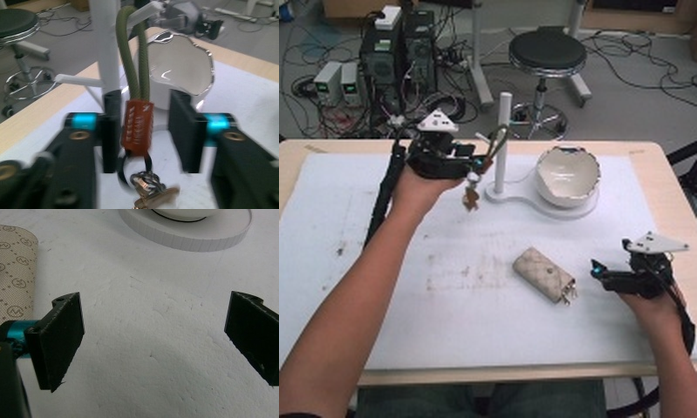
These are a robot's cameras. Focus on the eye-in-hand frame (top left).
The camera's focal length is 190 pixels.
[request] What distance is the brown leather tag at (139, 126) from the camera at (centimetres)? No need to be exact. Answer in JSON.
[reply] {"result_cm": 10}
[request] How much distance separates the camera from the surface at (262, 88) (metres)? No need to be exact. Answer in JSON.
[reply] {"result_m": 0.42}
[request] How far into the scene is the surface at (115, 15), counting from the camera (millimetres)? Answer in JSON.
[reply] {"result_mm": 147}
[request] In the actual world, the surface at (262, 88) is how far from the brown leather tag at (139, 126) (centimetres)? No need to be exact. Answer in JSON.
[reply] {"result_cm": 42}
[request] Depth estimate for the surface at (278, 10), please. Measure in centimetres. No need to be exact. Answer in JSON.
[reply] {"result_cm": 250}
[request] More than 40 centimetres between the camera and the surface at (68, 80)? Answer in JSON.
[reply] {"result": false}
